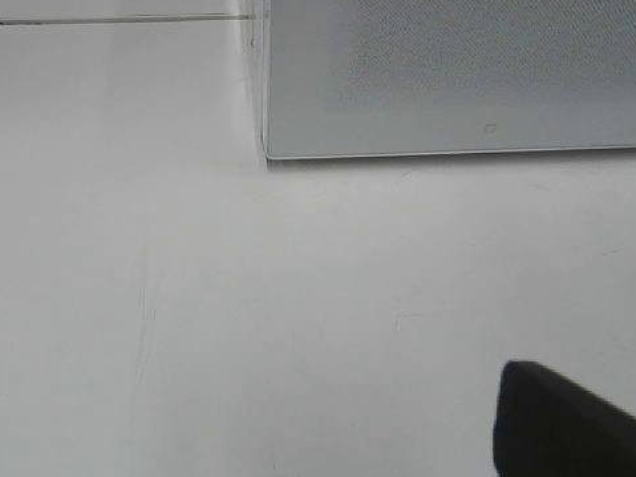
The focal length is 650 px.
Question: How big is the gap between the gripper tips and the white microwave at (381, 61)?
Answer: about 40.1 cm

